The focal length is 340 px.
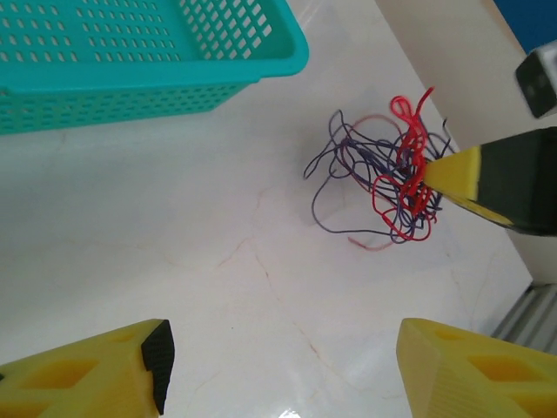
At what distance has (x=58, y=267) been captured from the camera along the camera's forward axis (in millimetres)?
218

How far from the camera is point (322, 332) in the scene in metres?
0.303

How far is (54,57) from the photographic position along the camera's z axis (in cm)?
26.3

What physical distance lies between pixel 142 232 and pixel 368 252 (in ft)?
0.759

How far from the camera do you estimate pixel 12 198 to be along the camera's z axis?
0.219 meters

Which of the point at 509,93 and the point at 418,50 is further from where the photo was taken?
the point at 418,50

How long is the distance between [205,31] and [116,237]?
0.206 metres

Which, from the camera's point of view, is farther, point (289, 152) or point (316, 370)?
point (289, 152)

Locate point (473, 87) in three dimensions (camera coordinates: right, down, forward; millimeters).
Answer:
(341, -212, 593)

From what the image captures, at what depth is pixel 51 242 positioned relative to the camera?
8.70 inches

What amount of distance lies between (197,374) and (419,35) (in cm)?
67.8

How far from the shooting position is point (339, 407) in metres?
0.285

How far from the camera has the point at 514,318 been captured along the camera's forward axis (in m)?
0.491

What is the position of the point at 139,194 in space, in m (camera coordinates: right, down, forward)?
(-0.107, -0.011, 0.263)

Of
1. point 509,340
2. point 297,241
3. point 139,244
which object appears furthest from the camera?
point 509,340

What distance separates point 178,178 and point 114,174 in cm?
4.9

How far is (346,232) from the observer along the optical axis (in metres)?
0.363

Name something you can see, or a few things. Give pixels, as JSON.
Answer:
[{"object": "faint pale strand", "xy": [371, 249]}]
